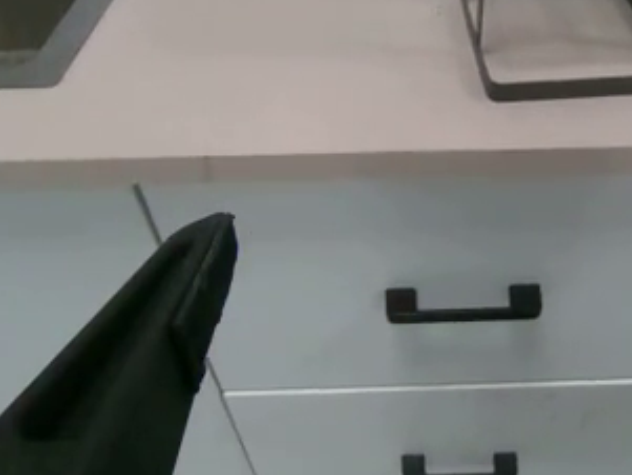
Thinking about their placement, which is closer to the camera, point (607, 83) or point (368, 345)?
point (607, 83)

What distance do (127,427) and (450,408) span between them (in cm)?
46.4

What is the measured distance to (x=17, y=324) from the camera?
1.600ft

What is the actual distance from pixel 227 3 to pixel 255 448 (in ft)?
1.115

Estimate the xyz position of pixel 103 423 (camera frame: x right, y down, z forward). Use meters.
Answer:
(-0.024, 0.022, 0.087)

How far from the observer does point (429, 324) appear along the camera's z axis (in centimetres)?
45.8

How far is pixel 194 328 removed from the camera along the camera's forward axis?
0.113 m

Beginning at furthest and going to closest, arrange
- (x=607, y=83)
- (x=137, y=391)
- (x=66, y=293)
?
(x=66, y=293) → (x=607, y=83) → (x=137, y=391)

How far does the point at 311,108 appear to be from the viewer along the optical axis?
38.3 cm

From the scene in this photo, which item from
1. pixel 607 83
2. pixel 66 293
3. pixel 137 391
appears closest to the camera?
pixel 137 391

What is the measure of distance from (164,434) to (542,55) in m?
0.362

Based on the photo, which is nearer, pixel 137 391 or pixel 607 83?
pixel 137 391

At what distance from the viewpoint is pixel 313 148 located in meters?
0.355

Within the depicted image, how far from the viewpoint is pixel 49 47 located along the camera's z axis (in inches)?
18.15

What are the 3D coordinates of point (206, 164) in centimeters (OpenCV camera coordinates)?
(-5.2, -3.6, 36.5)

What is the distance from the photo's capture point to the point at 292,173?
36.2 centimetres

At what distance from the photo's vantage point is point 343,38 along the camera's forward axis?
0.437 m

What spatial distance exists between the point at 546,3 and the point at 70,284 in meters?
0.354

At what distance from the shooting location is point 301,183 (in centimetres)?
38.2

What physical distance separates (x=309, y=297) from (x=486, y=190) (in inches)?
5.42

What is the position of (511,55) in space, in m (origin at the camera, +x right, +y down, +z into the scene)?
(0.117, -0.108, 0.402)

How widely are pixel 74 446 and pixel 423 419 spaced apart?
48.0cm
